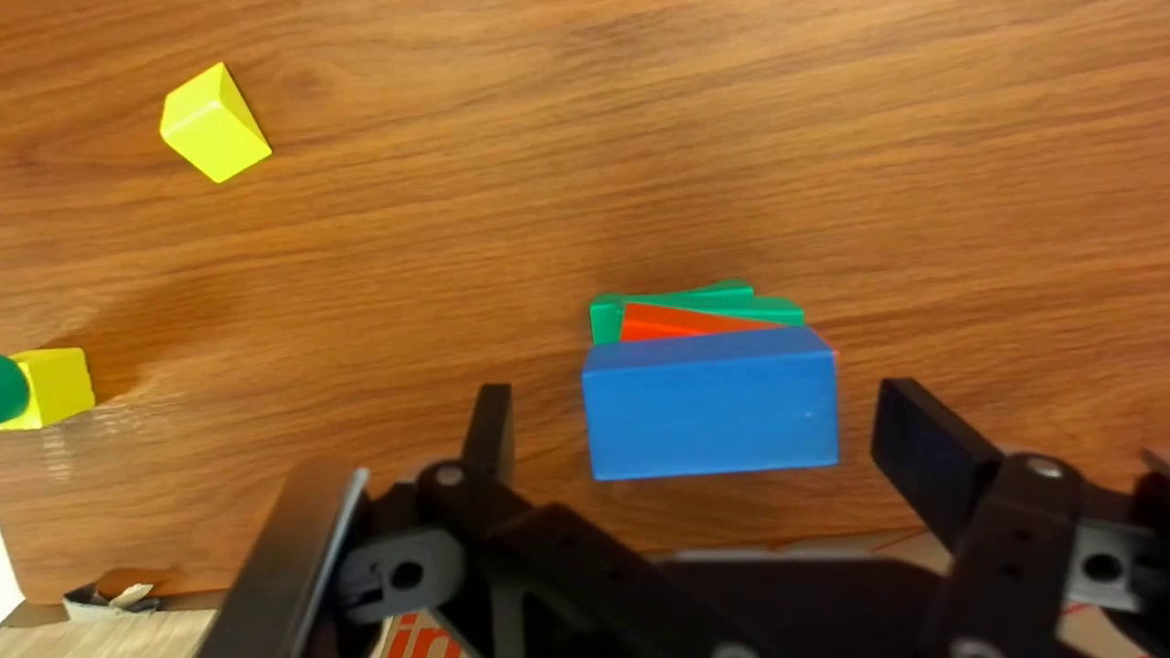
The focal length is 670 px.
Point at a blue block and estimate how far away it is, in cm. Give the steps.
Location: (713, 403)
Edges: (586, 411), (836, 394)
Span in pixels = √((836 − 586)² + (411 − 394)²) = 251 px
Actual span ≈ 6.6 cm
Distance = focal length × actual span ÷ span in pixels = 670 × 6.6 ÷ 251 = 17.6 cm
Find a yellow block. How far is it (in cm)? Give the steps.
Location: (208, 129)
Edges: (174, 148), (247, 107)
Span in pixels = √((247 − 174)² + (148 − 107)²) = 84 px
Actual span ≈ 3.4 cm
Distance = focal length × actual span ÷ span in pixels = 670 × 3.4 ÷ 84 = 27.1 cm
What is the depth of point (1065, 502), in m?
0.105
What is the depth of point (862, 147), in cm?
26.1
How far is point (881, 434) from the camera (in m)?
0.159
